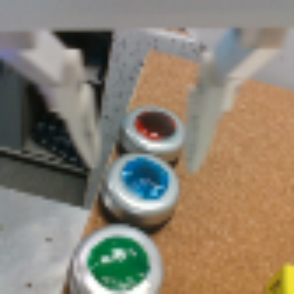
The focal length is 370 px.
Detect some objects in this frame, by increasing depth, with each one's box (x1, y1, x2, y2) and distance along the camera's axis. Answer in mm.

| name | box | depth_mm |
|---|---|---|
| green silver round button | [70, 224, 164, 294] | 267 |
| blue silver round button | [102, 154, 178, 228] | 311 |

